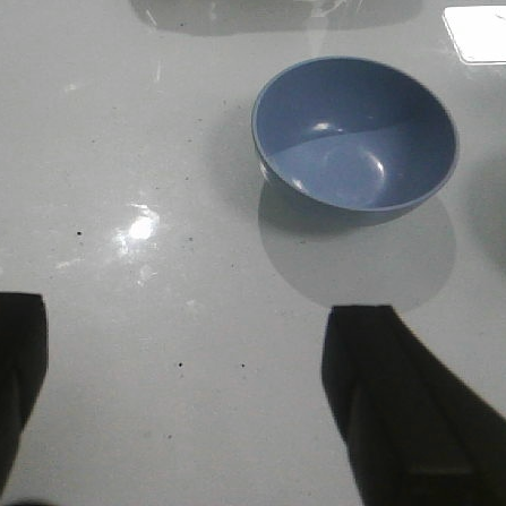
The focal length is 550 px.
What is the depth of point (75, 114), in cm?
44.6
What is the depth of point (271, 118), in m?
0.401
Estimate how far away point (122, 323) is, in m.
0.349
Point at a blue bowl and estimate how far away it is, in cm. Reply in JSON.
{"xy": [350, 135], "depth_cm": 42.7}
